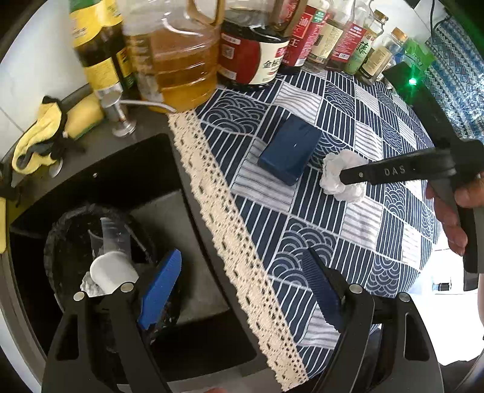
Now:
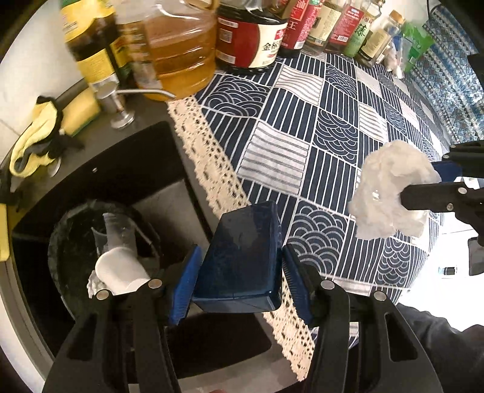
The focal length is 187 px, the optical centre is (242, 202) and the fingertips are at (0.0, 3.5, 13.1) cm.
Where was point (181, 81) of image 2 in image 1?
[183, 95]
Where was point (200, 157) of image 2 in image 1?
[196, 171]
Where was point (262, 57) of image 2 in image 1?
[262, 74]
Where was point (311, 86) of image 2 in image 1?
[309, 104]
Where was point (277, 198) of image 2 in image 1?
[268, 214]
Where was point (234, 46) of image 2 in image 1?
[236, 62]
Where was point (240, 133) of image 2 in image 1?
[236, 150]
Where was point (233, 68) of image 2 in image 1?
[234, 84]
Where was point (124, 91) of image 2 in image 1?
[127, 102]
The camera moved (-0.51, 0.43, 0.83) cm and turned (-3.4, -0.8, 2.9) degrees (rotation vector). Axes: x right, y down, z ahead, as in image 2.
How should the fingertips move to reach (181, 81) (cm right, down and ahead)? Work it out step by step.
Same point in image 1: (183, 95)
Lens distortion: too large to triangulate
Depth ~ 17.9 cm
Right of the camera ~ -7.2 cm
Down from the camera ~ -14.3 cm
Offset = (right, down, depth) - fingertips = (-7.2, -14.3, 17.9) - (0.0, 3.5, 13.1) = (-7.2, -17.8, 4.8) cm
If I closed now, would that point be between the fingertips? no
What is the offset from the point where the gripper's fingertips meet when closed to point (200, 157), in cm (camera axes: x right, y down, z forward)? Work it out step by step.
Same point in image 1: (196, 171)
Lens distortion: small
Corrected for the turn = (196, 171) rotated by (3.4, 0.8, -2.9) degrees = (196, 162)
Disparity in y = 162 - 157 = 5 px, too small to triangulate
Depth ~ 19.2 cm
Right of the camera ~ -4.5 cm
Down from the camera ~ -4.8 cm
Offset = (right, down, depth) - fingertips = (-4.5, -4.8, 19.2) - (0.0, 3.5, 13.1) = (-4.5, -8.3, 6.1) cm
If I closed now, would that point be between the fingertips? no
